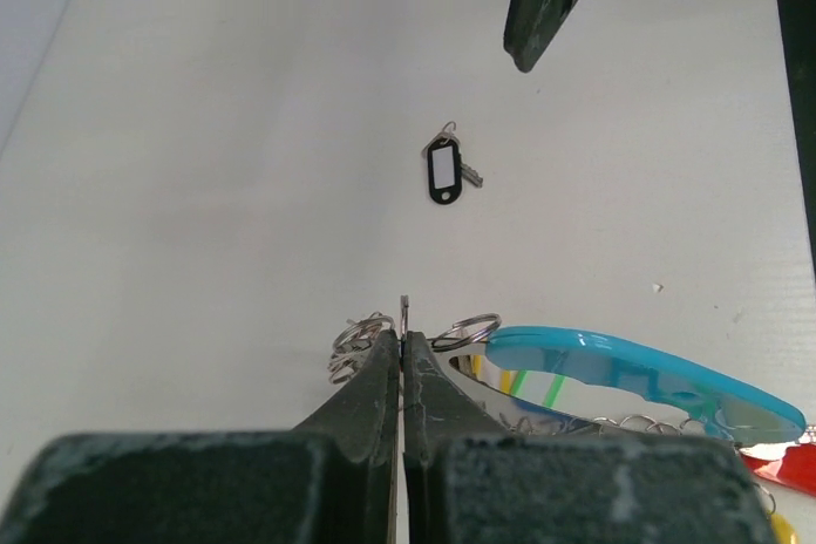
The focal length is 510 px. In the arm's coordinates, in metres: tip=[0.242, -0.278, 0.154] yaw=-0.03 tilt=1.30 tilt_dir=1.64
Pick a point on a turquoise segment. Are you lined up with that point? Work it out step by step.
Turquoise segment: pixel (746, 415)
Going straight down, the gripper lands at: (498, 412)
Gap right in the picture ≈ 0.094 m
Gap up in the picture ≈ -0.020 m
Picture right, in the arm's axes = (cos(yaw), sin(yaw)) = (cos(-0.03), sin(-0.03)) = (1.000, -0.030)
Picture up, in the arm's axes = (-sin(yaw), cos(yaw)) = (0.030, 1.000)
Move = gap right × picture right + gap up × picture up = 0.094 × (1.000, -0.030) + (-0.020) × (0.030, 1.000) = (0.093, -0.023) m
New position = tip + move = (0.242, -0.278) + (0.093, -0.023) = (0.335, -0.301) m
Distance to move = √(0.093² + (-0.023)²) = 0.096 m
Lined up (within 0.02 m)? 0.096 ≥ 0.02, so no
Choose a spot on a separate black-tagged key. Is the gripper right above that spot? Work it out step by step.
Separate black-tagged key: pixel (441, 151)
Going straight down, the gripper lands at: (498, 412)
Gap right in the picture ≈ -0.024 m
Gap up in the picture ≈ 0.173 m
Picture right, in the arm's axes = (cos(yaw), sin(yaw)) = (cos(-0.03), sin(-0.03)) = (1.000, -0.030)
Picture up, in the arm's axes = (-sin(yaw), cos(yaw)) = (0.030, 1.000)
Move = gap right × picture right + gap up × picture up = -0.024 × (1.000, -0.030) + 0.173 × (0.030, 1.000) = (-0.019, 0.174) m
New position = tip + move = (0.242, -0.278) + (-0.019, 0.174) = (0.223, -0.104) m
Distance to move = √((-0.019)² + 0.174²) = 0.175 m
Lined up (within 0.02 m)? 0.175 ≥ 0.02, so no
